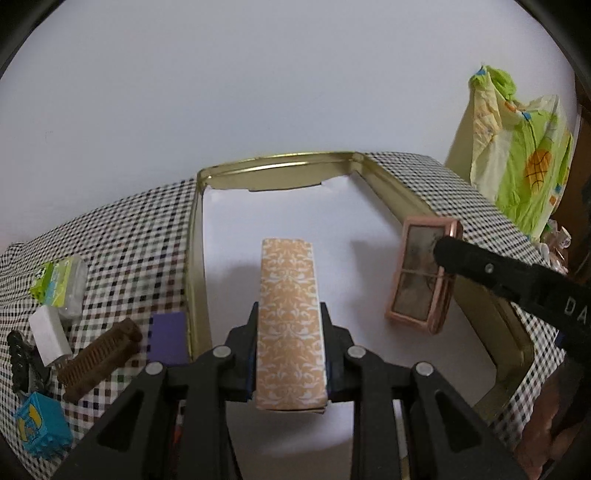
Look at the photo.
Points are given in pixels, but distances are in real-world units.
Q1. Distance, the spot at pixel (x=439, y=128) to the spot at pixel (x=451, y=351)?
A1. 49.9 cm

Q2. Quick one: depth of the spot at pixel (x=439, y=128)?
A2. 38.6 cm

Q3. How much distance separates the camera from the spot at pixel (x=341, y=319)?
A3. 15.6 cm

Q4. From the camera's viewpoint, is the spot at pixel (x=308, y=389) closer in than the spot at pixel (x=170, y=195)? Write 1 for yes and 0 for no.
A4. 1

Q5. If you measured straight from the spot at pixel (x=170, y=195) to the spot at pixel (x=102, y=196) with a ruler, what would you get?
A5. 14.9 cm

